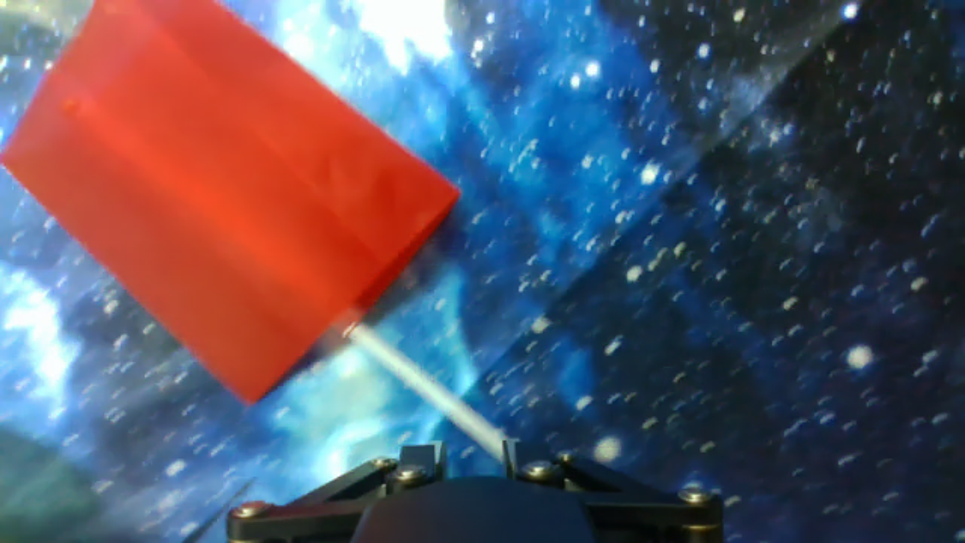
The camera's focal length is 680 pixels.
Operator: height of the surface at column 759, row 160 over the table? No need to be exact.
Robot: Its height is 0 millimetres.
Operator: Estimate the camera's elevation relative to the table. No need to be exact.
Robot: It's 283 millimetres up.
